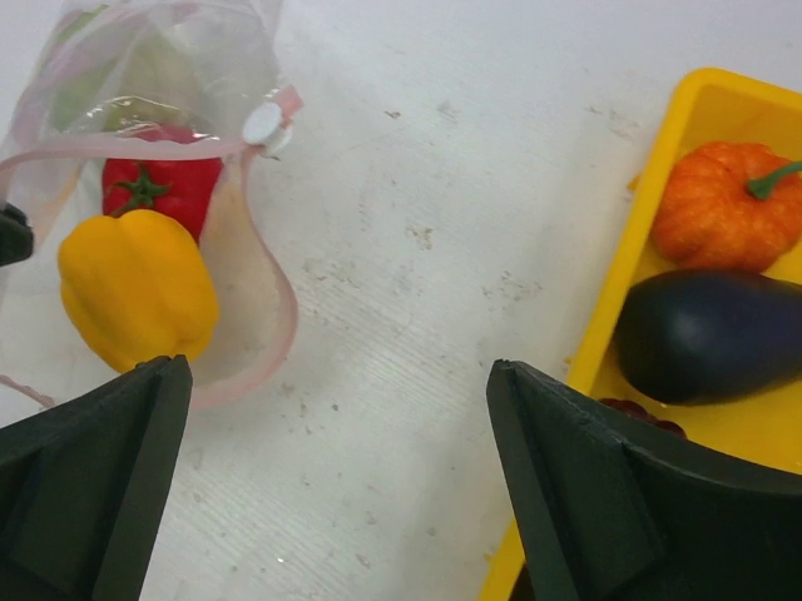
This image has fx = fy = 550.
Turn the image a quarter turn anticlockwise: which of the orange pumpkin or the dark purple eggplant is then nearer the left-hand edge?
The orange pumpkin
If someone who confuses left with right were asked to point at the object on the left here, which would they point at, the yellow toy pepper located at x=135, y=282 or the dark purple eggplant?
The dark purple eggplant
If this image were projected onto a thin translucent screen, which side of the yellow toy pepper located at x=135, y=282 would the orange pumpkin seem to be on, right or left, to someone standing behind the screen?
Left
